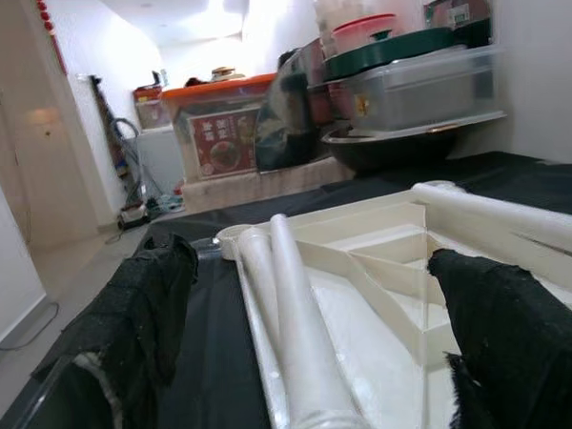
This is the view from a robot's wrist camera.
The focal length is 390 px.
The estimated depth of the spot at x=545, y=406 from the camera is 0.064 m.
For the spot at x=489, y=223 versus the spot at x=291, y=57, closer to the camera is the spot at x=489, y=223.
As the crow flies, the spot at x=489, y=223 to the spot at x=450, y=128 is 0.423 m.
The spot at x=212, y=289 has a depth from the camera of 0.500 m.
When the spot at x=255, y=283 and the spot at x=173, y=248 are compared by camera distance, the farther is the spot at x=255, y=283.
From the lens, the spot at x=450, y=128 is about 0.828 m away.
